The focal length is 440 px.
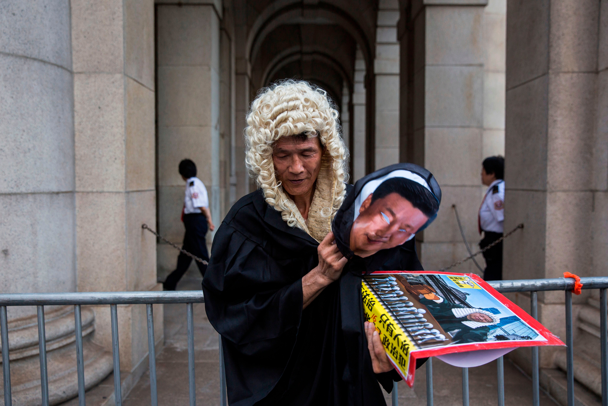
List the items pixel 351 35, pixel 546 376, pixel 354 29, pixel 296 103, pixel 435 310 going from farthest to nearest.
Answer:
pixel 351 35 > pixel 354 29 > pixel 546 376 > pixel 296 103 > pixel 435 310

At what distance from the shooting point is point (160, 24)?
7.52 metres

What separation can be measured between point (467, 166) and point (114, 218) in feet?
19.0

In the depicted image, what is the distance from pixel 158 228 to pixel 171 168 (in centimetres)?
114

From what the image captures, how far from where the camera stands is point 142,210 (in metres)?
4.41

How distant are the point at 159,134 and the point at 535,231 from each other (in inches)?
242

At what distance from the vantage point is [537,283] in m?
2.40

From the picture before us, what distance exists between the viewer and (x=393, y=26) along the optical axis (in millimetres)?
12406

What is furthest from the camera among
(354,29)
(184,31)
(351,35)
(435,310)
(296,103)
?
(351,35)

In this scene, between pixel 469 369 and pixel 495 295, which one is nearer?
pixel 495 295

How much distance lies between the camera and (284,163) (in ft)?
5.20

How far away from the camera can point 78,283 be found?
3982 millimetres

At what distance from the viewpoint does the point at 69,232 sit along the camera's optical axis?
12.7 ft

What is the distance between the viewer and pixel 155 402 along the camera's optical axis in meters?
2.23

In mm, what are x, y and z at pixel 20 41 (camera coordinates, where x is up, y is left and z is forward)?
(1252, 2204, 3387)

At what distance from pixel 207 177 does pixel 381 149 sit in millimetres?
6539

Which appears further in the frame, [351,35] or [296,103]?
[351,35]

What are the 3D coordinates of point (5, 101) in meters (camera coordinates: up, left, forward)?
(0.76, 2.24, 3.27)

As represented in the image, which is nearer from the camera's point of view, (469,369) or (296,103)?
(296,103)

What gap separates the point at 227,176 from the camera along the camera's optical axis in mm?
10430

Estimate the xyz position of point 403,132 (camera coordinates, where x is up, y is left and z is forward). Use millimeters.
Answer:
(1524, -2153, 9484)

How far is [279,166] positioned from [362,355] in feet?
2.32

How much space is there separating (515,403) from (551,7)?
3.54m
